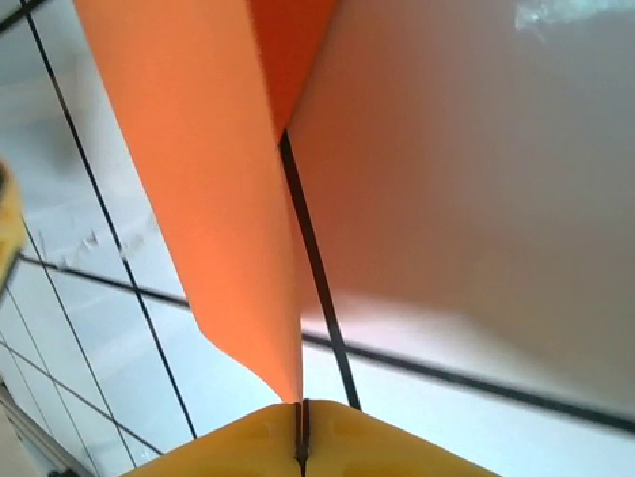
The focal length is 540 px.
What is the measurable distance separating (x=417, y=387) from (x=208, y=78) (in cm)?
7.8

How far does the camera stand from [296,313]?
112mm

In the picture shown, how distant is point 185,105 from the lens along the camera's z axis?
118mm

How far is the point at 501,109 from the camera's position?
0.08m

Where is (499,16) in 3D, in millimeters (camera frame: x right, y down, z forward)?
(24, -30, 72)

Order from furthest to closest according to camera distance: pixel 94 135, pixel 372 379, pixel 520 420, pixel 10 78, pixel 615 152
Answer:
pixel 10 78
pixel 94 135
pixel 372 379
pixel 520 420
pixel 615 152

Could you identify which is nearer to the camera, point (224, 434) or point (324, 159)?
point (224, 434)

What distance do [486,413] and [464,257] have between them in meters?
0.03

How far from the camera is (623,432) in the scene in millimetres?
87

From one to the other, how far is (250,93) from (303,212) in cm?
2.8

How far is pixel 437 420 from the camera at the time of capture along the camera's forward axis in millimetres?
116

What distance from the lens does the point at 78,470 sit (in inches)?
17.80

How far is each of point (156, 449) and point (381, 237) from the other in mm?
216

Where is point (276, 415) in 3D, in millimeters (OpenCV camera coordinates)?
(-7, 27, 83)

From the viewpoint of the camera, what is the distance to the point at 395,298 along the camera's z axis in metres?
0.11

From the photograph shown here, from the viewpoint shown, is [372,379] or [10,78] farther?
[10,78]

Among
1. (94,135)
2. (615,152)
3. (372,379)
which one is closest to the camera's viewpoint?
(615,152)

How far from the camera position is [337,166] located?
0.338 feet

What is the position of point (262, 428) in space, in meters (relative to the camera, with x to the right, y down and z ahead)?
(-0.008, 0.028, 0.080)

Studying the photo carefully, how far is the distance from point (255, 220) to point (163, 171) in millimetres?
40

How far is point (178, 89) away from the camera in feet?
0.39

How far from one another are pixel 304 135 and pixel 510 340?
0.175 feet

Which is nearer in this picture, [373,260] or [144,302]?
[373,260]
